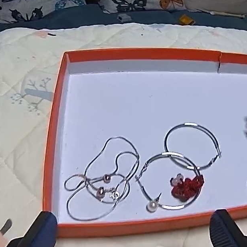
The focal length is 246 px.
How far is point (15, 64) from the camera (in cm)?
26.8
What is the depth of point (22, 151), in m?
0.201
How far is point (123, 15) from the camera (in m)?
1.175
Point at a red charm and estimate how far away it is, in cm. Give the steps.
Position in the image: (186, 185)
Edge pixels: (171, 187), (200, 189)
Apparent size = sqrt((200 - 171)^2 + (189 - 187)^2) = 29 px
Real size: about 2.3 cm
Depth = focal length * real size / apparent size = 246 * 2.3 / 29 = 19.5 cm
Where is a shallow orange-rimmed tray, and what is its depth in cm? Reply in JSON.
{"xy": [172, 224], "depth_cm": 15.4}
